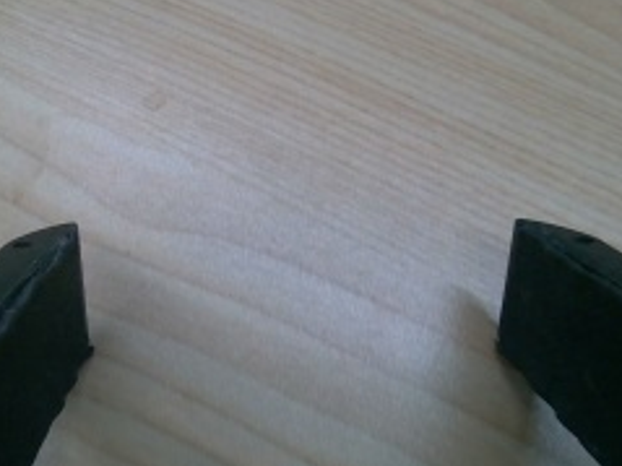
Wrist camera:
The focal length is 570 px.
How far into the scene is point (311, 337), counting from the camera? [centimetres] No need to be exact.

10 centimetres.

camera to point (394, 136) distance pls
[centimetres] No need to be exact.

13 centimetres.

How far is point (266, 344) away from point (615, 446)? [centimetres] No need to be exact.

5 centimetres.

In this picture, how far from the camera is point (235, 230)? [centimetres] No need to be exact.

11 centimetres.

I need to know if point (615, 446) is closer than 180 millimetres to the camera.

Yes.

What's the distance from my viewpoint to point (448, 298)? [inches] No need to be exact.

4 inches.

